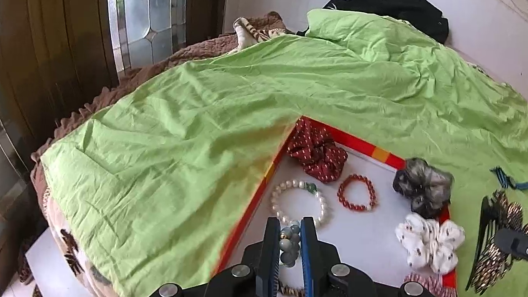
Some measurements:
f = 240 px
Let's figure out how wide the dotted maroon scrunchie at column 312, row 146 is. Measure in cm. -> 7.8cm.
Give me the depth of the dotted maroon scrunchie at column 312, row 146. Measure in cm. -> 30.9cm.
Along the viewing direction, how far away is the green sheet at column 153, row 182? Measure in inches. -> 9.7in.
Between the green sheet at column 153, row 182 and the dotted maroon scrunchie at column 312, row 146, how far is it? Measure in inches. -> 8.2in.
